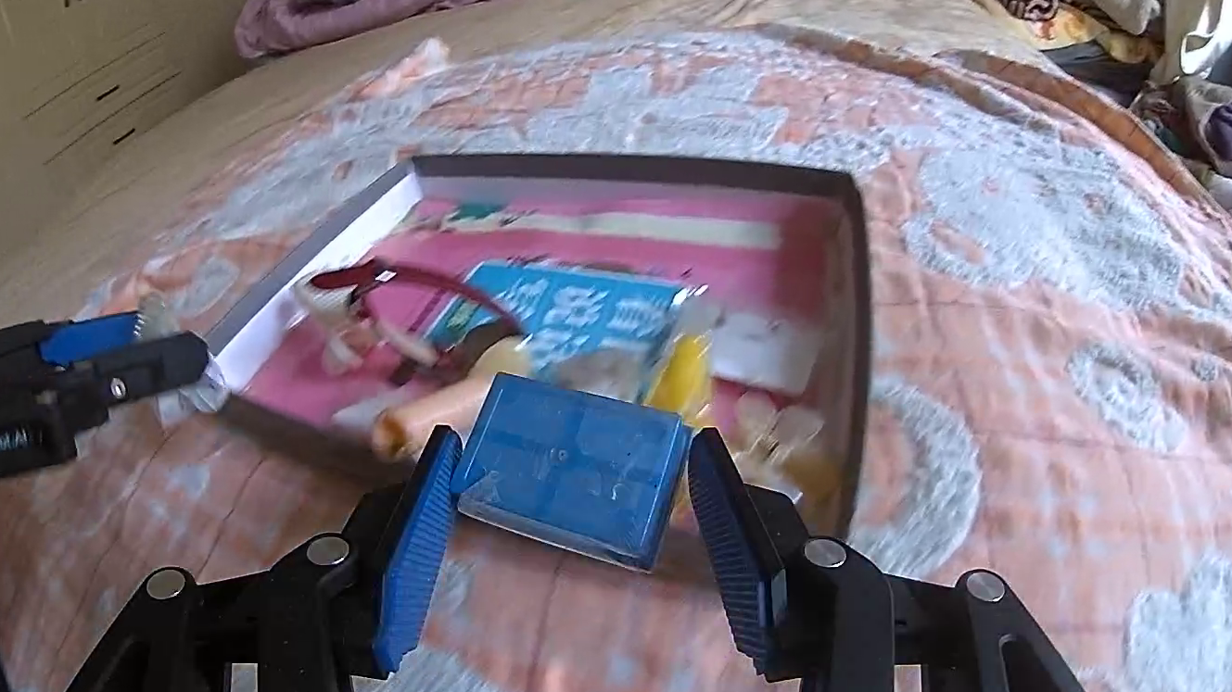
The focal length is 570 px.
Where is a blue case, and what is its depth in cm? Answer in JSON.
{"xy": [570, 467], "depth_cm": 10.6}
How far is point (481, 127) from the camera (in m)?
0.512
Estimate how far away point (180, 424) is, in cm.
25.9
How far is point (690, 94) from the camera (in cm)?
51.1
